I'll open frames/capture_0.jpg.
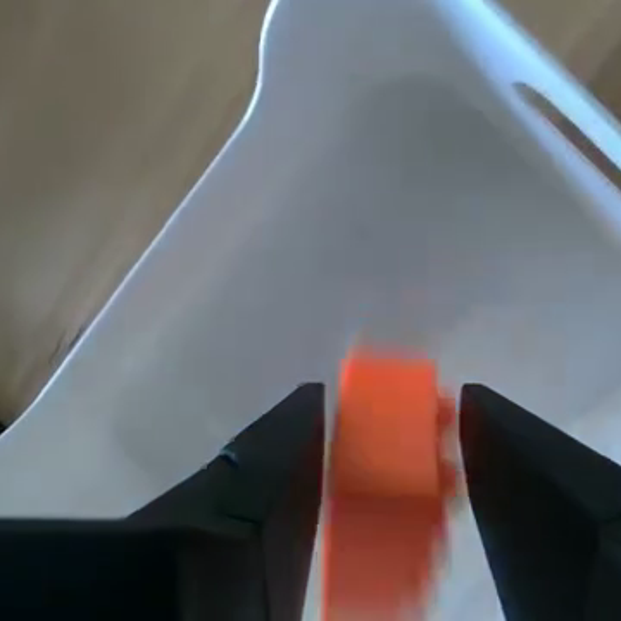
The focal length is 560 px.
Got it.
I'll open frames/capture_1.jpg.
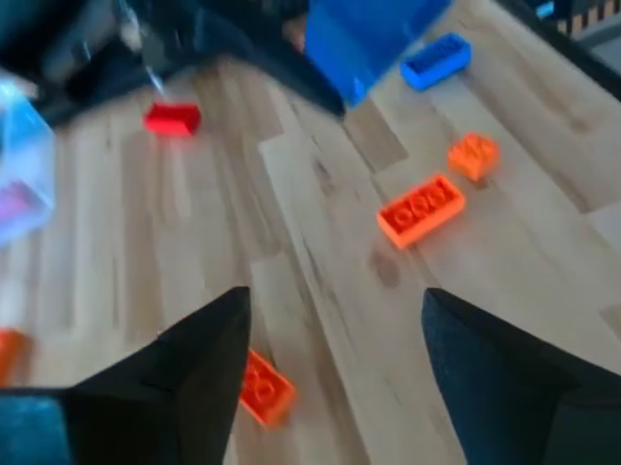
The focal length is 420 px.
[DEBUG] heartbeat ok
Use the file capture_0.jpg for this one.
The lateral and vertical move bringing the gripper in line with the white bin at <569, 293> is 5.9 cm right and 0.2 cm up.
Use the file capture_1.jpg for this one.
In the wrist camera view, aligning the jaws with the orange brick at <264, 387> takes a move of 4.0 cm left and 14.7 cm down.
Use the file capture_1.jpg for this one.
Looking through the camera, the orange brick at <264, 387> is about 29.8 cm away.
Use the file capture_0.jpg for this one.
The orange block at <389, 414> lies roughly 0.4 cm from the fingertips.
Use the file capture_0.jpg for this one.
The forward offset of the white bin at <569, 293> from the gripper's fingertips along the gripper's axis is 7.0 cm.
